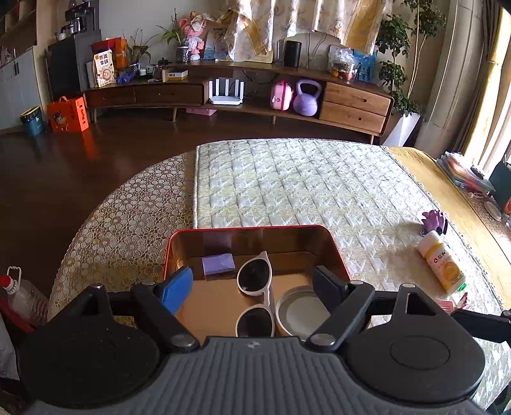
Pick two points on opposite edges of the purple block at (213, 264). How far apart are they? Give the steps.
Physical size ≈ 3.7 cm
Edges: (202, 266), (233, 261)
Apparent size = √((233 - 202)² + (266 - 261)²) = 31 px
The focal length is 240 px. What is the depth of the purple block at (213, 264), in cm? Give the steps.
Depth = focal length × physical size / apparent size = 240 × 3.7 / 31 = 28.6 cm
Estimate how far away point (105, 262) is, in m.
0.28
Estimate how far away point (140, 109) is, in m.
1.90
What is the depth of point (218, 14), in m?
1.31
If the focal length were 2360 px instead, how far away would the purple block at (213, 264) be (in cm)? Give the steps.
Depth = focal length × physical size / apparent size = 2360 × 3.7 / 31 = 281.7 cm
